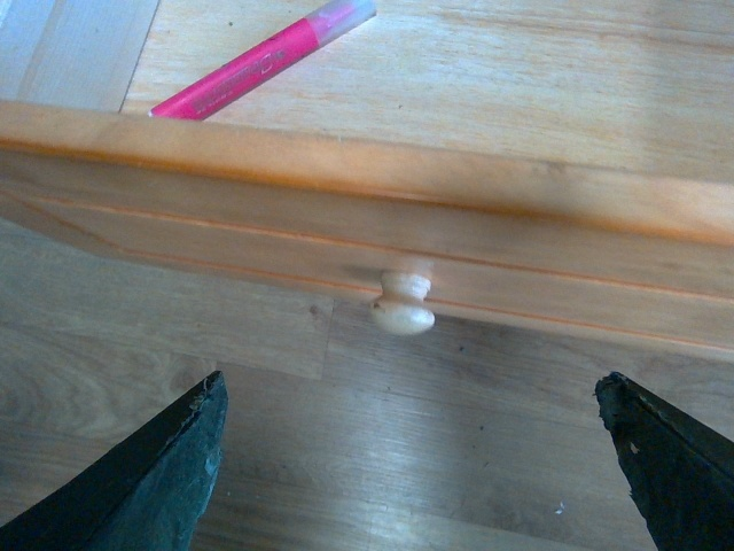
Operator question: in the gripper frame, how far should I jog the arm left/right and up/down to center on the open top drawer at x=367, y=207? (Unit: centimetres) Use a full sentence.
In the tool frame, pointing the fingers straight at the open top drawer at x=367, y=207 calls for a shift of 0.8 centimetres to the left and 2.9 centimetres up.
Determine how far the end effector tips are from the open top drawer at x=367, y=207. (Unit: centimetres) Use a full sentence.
The open top drawer at x=367, y=207 sits 4.3 centimetres from the gripper's fingertips.
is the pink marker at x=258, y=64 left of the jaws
Yes
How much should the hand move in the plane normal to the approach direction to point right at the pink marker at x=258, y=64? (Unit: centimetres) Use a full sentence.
To line the gripper up with the pink marker at x=258, y=64 in its own frame, it should move 6.4 centimetres to the left and 4.9 centimetres up.
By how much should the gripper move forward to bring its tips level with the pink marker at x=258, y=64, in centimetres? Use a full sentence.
Along the gripper's pointing direction, the pink marker at x=258, y=64 lies ahead of the fingertips by 18.1 centimetres.
